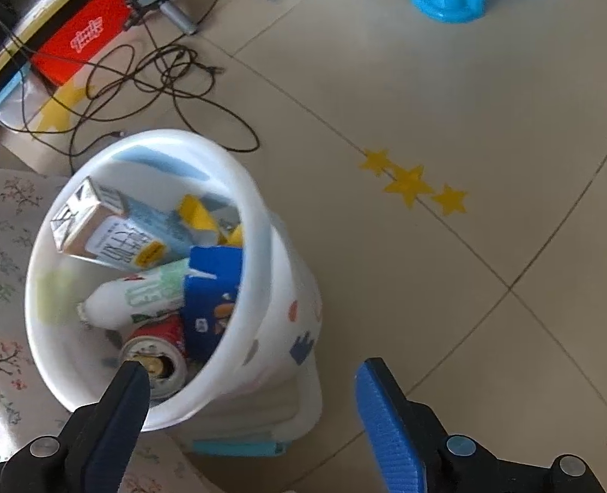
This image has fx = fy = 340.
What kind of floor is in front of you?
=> A beige tiled floor
Estimate depth: the red can at (155, 354). Measure in centimeters. Return JSON.
=> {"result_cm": 25}
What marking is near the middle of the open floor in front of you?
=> Three yellow star shapes sit in a row along a line between the tiles.
What is the depth value of the blue snack box at (212, 302), in centimeters? Return JSON.
=> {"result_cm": 27}
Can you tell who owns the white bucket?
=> No, I can't tell who owns it.
